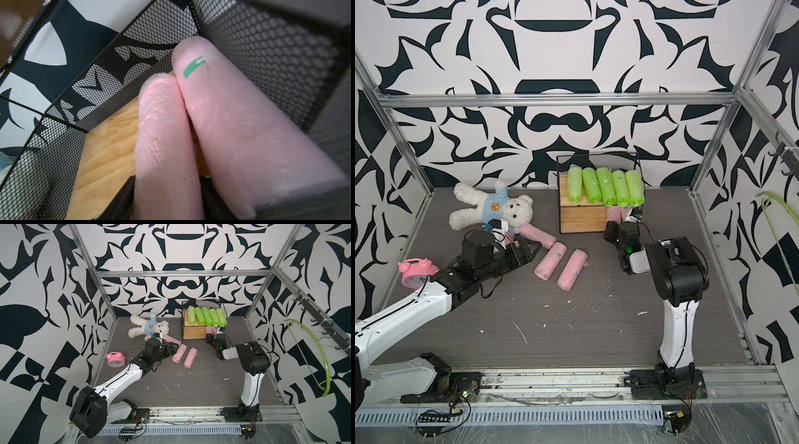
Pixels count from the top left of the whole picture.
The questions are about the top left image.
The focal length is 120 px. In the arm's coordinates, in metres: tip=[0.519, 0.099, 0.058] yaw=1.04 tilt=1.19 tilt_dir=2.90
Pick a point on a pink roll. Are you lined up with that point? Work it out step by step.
Pink roll: pixel (165, 133)
Spot straight below the gripper: (169, 181)
Gap right in the picture: about 0.015 m, ignoring height (the point only appears left of the landing spot because of the viewpoint)
Gap up in the picture: about 0.022 m
Picture right, in the arm's axes = (cos(yaw), sin(yaw)) = (cos(1.04), sin(1.04)) = (0.506, 0.862)
Picture up, in the arm's axes = (-sin(yaw), cos(yaw)) = (-0.862, 0.506)
Move = gap right * picture right + gap up * picture up = 0.015 * (0.506, 0.862) + 0.022 * (-0.862, 0.506) = (-0.011, 0.024) m
New position = tip + move = (0.519, 0.099) + (-0.011, 0.024) = (0.508, 0.123) m
Distance to move = sqrt((-0.011)^2 + 0.024^2) = 0.026 m
Lined up (within 0.02 m)? 0.026 >= 0.02, so no
